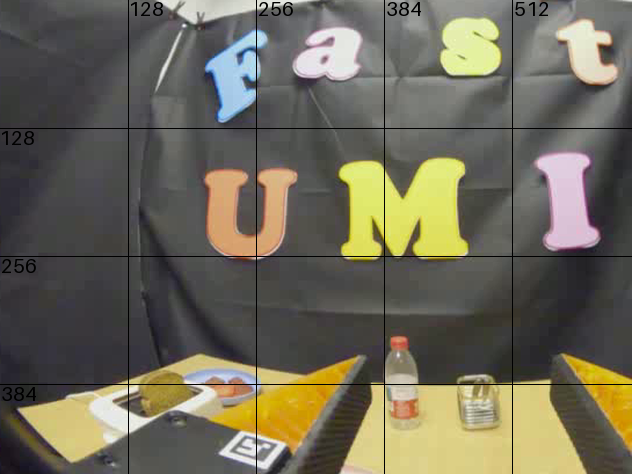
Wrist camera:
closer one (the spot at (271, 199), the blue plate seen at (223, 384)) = blue plate seen at (223, 384)
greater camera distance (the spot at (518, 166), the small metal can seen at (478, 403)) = spot at (518, 166)
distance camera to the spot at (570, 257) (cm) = 83.4
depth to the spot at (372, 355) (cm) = 102.4
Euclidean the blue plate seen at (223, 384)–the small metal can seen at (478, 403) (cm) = 56.6
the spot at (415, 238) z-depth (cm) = 100.9
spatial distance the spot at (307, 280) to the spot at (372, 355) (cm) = 30.3
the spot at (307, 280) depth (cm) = 109.8
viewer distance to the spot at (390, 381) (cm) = 62.3
